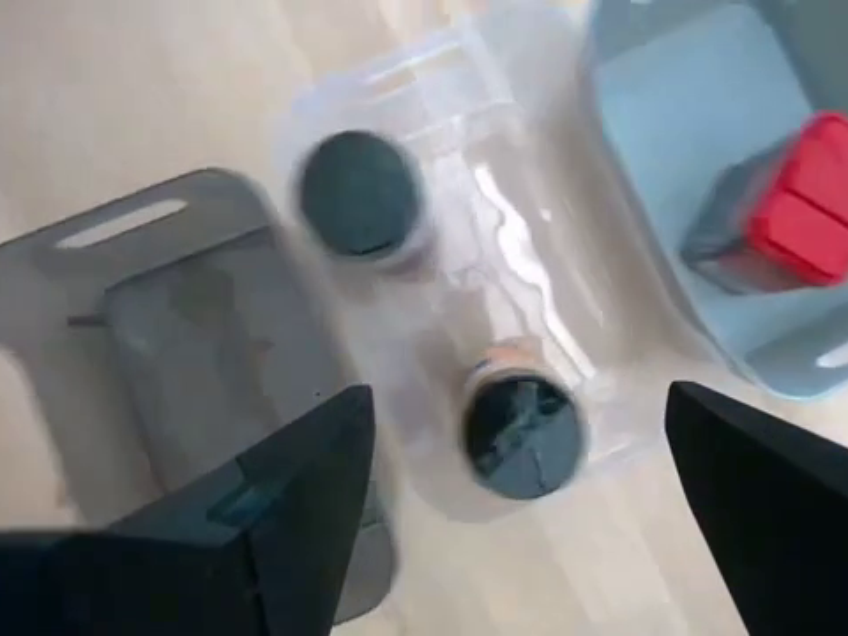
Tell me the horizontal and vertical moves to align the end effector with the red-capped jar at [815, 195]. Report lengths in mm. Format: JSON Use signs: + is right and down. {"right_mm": 135, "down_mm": -22}
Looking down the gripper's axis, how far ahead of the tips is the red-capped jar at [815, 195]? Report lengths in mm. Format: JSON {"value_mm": 140}
